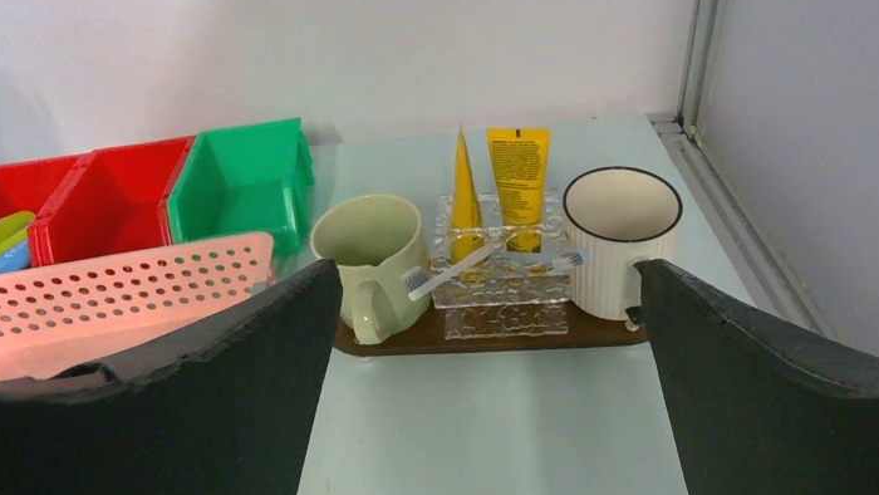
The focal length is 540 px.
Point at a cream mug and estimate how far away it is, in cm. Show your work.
Position in the image: (369, 230)
Opposite edges: (352, 199), (407, 327)
Apparent span = sqrt((407 - 352)**2 + (327 - 199)**2) = 139 px
Actual span ~ 11.5 cm
Depth = focal length * actual span / apparent span = 540 * 11.5 / 139 = 44.7 cm
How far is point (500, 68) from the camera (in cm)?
73.1
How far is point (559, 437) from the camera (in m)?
0.391
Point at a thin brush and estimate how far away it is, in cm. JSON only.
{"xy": [425, 287], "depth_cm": 32.0}
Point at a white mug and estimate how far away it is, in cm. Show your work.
Position in the image: (620, 202)
Opposite edges: (619, 167), (632, 305)
Apparent span = sqrt((632 - 619)**2 + (305 - 167)**2) = 139 px
Actual span ~ 11.3 cm
Depth = focal length * actual span / apparent span = 540 * 11.3 / 139 = 43.9 cm
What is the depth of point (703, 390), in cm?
10.6
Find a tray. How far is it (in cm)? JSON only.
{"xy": [590, 332], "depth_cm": 44.1}
